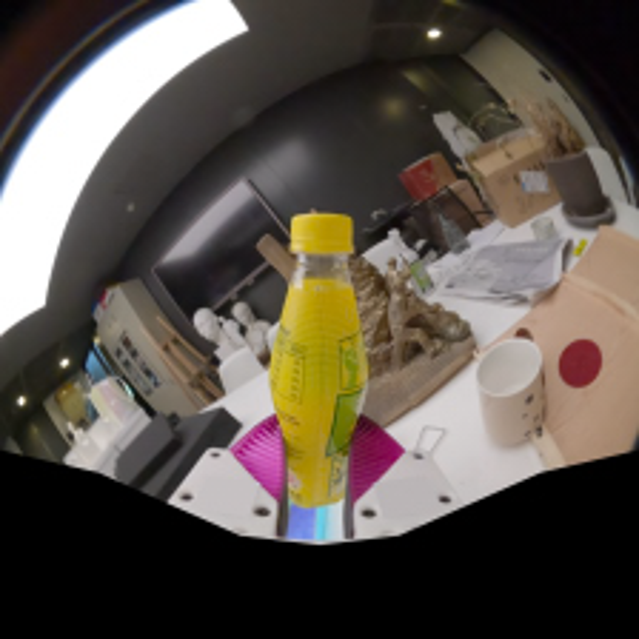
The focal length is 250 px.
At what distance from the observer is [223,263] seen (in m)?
2.36

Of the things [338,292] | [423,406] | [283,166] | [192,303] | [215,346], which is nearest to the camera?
[338,292]

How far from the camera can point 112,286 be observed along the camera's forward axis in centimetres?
218.8

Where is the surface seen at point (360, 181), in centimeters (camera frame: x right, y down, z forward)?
(39.2, -132.0, 211.6)

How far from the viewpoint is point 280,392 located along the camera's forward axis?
106 mm

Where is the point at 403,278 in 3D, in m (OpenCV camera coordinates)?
(0.152, -0.074, 0.433)

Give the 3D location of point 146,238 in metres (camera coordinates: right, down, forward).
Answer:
(-2.129, -0.990, 2.396)

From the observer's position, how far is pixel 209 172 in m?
2.16

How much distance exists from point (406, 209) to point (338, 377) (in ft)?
6.91

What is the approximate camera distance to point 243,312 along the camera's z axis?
240.8cm

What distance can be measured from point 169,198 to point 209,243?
34.74 inches

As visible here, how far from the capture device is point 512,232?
631mm

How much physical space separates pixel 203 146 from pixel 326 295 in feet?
9.32

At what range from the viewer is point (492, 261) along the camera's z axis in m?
0.58

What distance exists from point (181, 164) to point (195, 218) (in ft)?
2.17

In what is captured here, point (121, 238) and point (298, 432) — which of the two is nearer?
point (298, 432)

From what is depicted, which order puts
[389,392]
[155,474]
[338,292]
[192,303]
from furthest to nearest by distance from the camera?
[192,303], [155,474], [389,392], [338,292]

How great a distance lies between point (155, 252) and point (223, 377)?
187.4cm

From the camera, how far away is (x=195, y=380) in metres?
2.43

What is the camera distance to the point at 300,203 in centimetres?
222.2

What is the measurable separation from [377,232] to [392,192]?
17.93 inches

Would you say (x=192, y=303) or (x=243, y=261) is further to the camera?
(x=192, y=303)

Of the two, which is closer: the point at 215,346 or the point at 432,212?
the point at 432,212
